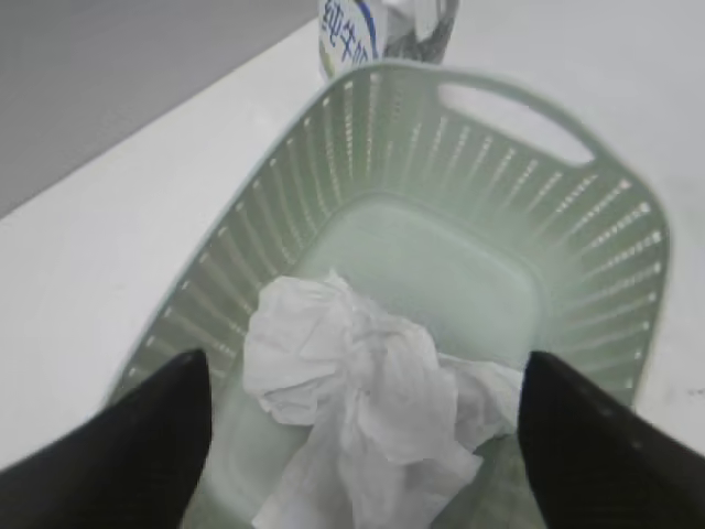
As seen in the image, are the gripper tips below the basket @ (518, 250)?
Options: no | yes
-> yes
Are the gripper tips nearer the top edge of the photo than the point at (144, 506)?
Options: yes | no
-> yes
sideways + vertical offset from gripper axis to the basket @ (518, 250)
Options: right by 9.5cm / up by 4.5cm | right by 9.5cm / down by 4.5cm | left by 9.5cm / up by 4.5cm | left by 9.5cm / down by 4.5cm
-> right by 9.5cm / down by 4.5cm
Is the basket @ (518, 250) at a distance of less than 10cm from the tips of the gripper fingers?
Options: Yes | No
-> No
